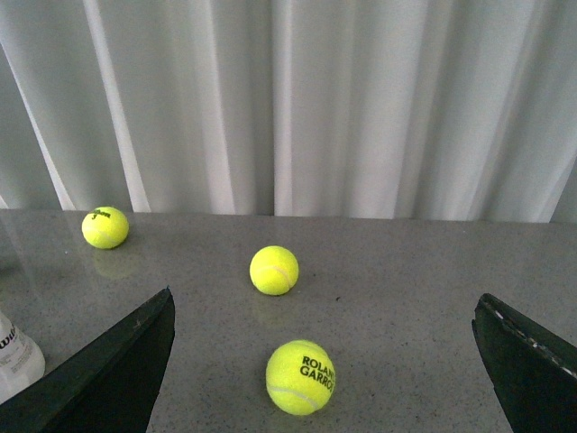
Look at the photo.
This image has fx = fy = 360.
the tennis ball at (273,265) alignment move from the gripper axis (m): 0.03 left / 0.22 down
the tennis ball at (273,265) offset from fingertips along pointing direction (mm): 305
